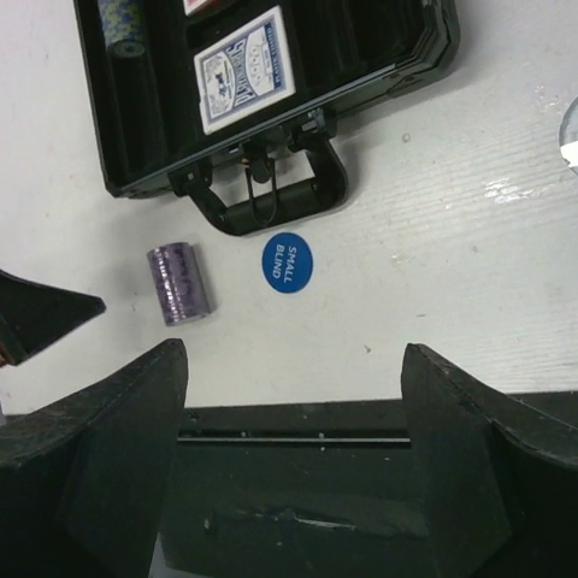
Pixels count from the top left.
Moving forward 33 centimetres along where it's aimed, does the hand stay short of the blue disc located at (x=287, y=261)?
No
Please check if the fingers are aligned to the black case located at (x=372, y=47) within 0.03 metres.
No
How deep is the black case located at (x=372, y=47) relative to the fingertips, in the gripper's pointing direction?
253 millimetres
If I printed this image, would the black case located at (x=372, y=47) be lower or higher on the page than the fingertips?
Higher
